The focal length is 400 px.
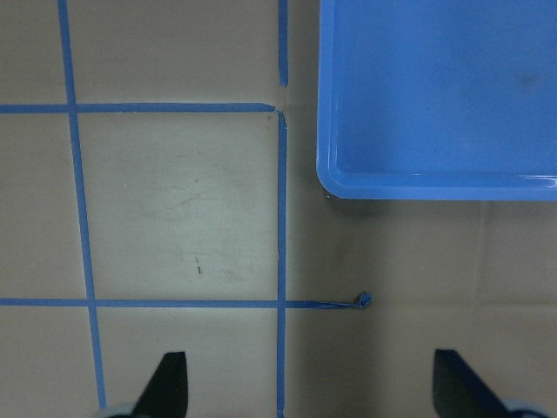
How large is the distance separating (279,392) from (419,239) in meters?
0.267

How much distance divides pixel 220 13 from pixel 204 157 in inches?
6.13

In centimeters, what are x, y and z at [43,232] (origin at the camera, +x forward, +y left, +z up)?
(48.8, 28.7, -2.6)

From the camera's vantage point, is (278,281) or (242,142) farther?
(278,281)

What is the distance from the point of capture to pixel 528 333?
50.8 centimetres

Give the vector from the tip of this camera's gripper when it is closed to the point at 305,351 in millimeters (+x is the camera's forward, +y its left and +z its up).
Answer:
(356, -20, -122)

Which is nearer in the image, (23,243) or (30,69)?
(30,69)

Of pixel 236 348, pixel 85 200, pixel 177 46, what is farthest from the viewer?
pixel 236 348

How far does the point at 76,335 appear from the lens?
516 mm

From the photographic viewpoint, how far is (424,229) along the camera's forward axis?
18.95 inches

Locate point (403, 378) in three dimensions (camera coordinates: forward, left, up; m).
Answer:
(0.522, -0.159, -0.217)

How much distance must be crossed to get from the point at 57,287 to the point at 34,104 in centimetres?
22.1

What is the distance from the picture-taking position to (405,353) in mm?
515

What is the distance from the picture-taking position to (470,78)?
0.444 meters

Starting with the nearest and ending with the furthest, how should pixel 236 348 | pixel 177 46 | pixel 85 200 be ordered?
1. pixel 177 46
2. pixel 85 200
3. pixel 236 348

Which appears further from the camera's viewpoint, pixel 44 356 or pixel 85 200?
pixel 44 356

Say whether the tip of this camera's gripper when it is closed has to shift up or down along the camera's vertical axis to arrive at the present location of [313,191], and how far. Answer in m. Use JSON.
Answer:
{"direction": "up", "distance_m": 0.080}

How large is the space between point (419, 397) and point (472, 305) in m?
0.141

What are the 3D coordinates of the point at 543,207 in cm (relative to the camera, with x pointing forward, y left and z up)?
(47.4, -30.9, 0.4)

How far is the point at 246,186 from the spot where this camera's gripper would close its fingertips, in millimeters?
329

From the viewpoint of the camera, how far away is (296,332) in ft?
1.676

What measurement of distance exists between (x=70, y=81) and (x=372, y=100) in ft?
1.114

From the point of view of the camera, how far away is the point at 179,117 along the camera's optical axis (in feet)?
1.503

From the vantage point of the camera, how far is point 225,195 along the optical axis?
18.73 inches

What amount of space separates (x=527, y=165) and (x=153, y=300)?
474mm

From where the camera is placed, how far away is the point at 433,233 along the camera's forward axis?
48.2 centimetres

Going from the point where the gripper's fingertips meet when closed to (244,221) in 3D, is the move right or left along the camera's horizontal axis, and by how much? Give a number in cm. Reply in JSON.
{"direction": "left", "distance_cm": 5.6}
